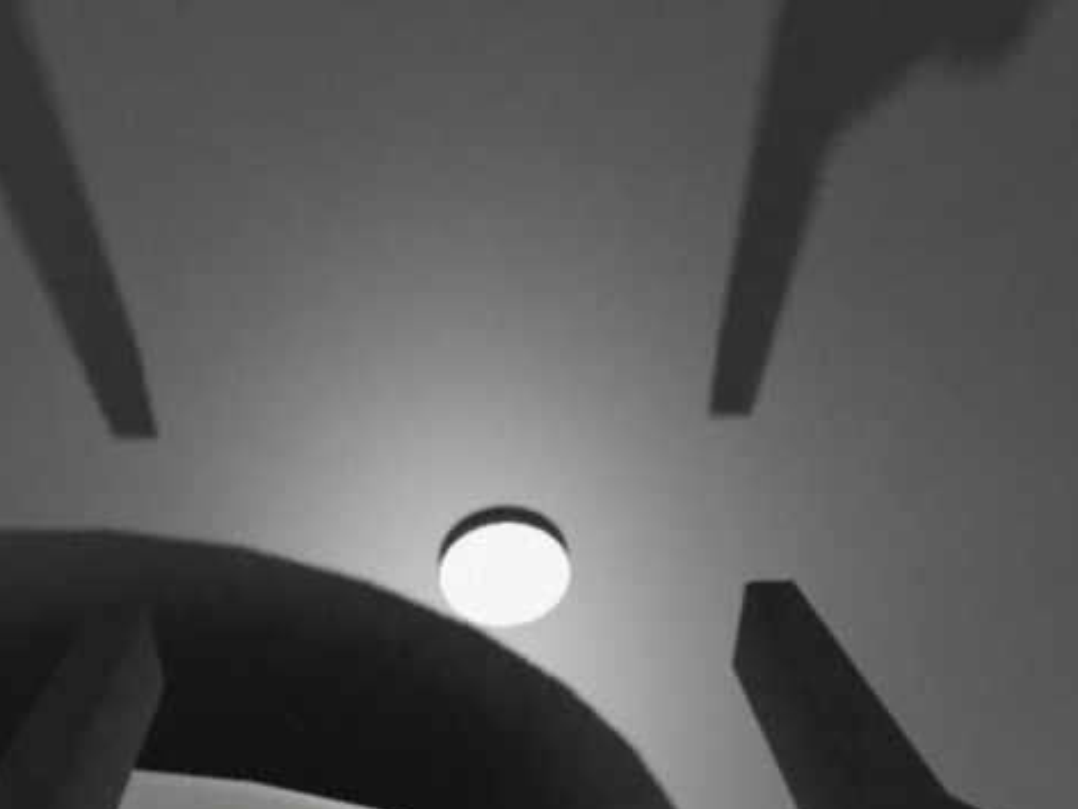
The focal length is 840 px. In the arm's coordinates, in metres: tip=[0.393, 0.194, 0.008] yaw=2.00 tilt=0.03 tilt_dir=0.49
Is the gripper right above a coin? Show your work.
Coin: pixel (503, 570)
Where the gripper would land: (441, 525)
Error right in the image ~ 0.009 m
Error up in the image ~ -0.007 m
Image right, in the arm's axes = (cos(yaw), sin(yaw)) = (cos(2.00), sin(2.00)) = (-0.416, 0.909)
Image up, in the arm's axes = (-sin(yaw), cos(yaw)) = (-0.909, -0.416)
Move = error right * image right + error up * image up = 0.009 * (-0.416, 0.909) + (-0.007) * (-0.909, -0.416) = (0.003, 0.011) m
Target = tip + move = (0.393, 0.194) + (0.003, 0.011) = (0.396, 0.205) m
Distance to move = sqrt(0.003**2 + 0.011**2) = 0.011 m
Lined up (within 0.02 m)? 0.011 < 0.02, so yes
